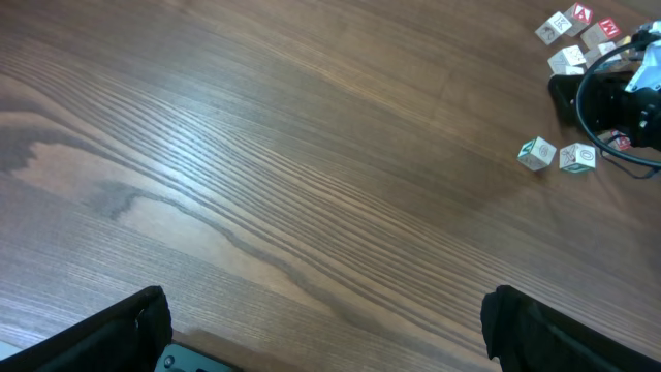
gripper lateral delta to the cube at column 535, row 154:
Right: 27 centimeters
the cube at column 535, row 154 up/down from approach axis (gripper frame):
Down: 8 centimeters
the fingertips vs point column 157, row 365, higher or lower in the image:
Higher
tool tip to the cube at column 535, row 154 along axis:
34 centimeters
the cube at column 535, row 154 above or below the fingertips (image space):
Above
